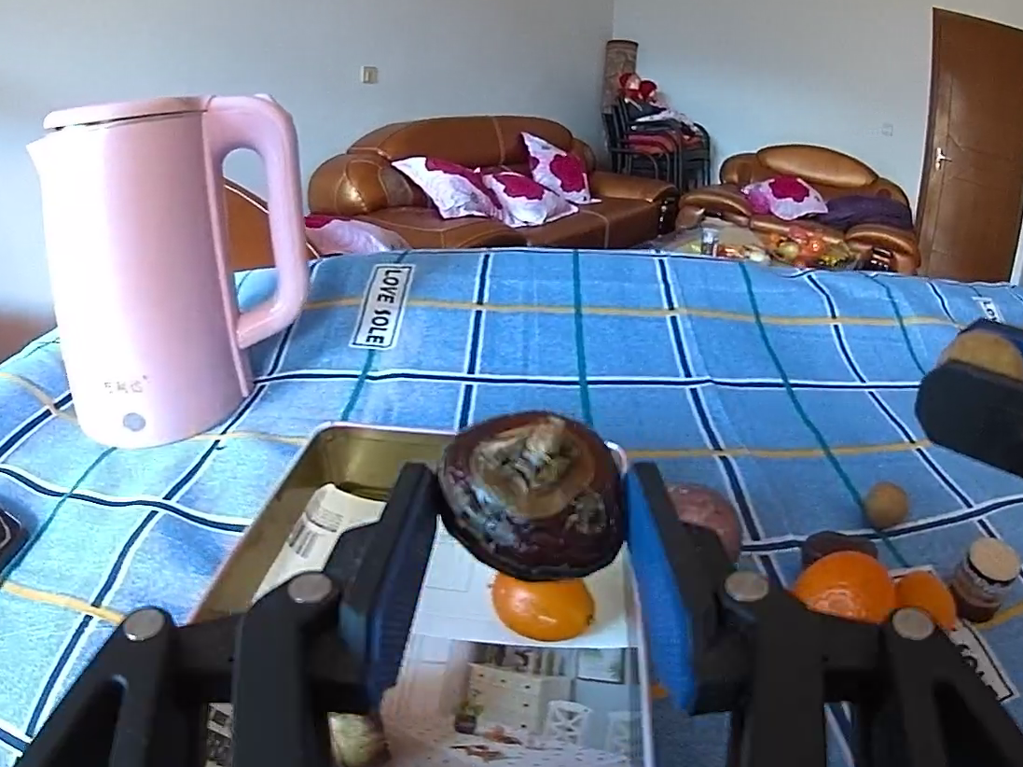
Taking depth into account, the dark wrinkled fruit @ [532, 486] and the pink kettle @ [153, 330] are 11.7 inches apart.
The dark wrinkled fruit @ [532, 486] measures 1.4 inches across.
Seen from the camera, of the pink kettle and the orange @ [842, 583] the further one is the pink kettle.
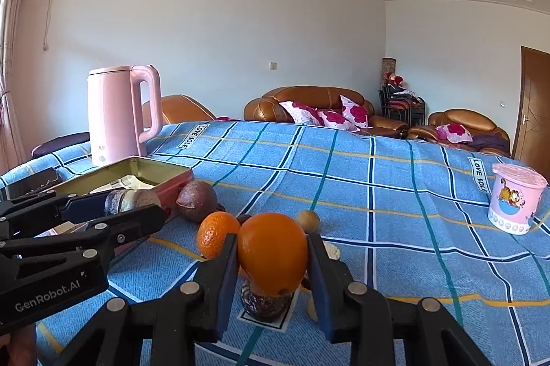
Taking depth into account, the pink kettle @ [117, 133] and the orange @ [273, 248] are 19.4 inches apart.
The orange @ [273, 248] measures 1.2 inches across.
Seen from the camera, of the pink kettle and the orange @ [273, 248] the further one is the pink kettle.
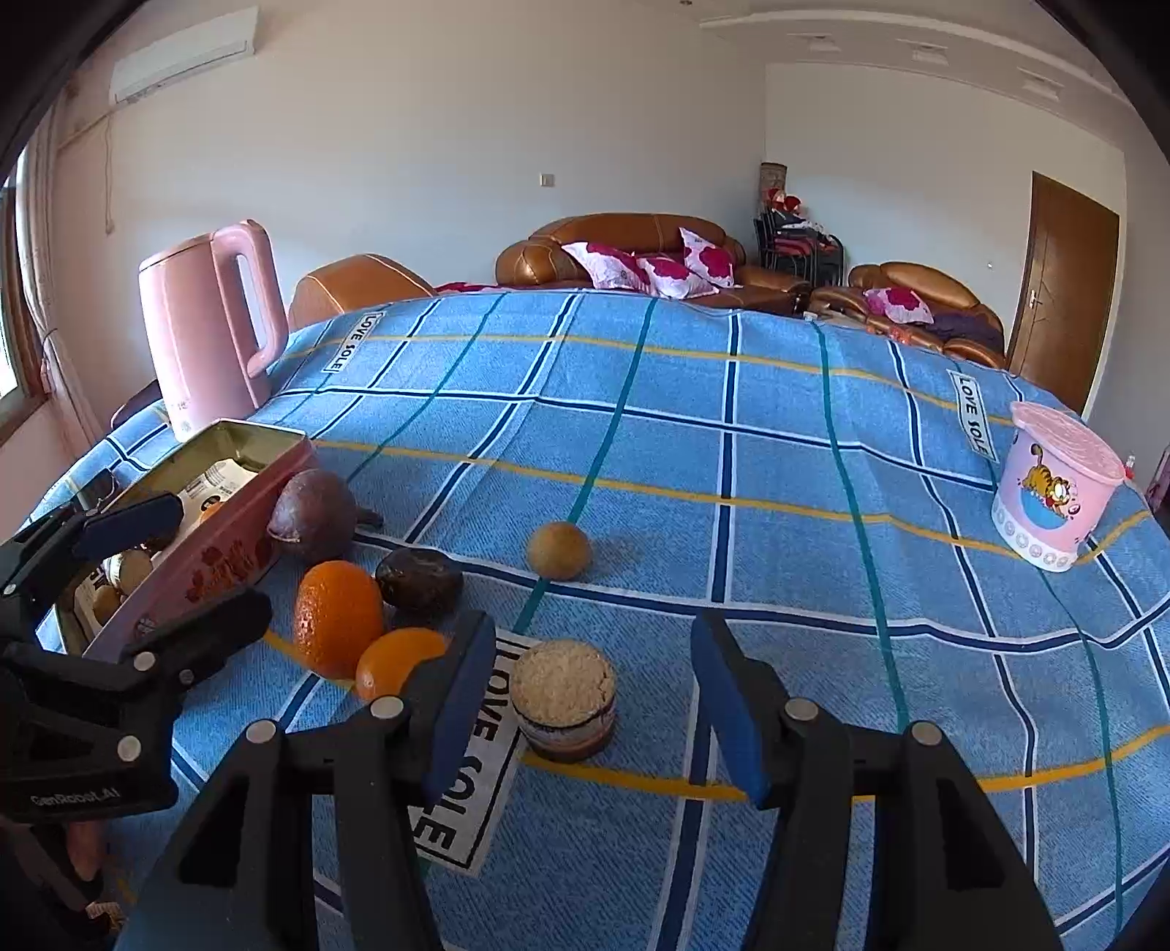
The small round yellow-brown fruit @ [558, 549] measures 1.1 inches across.
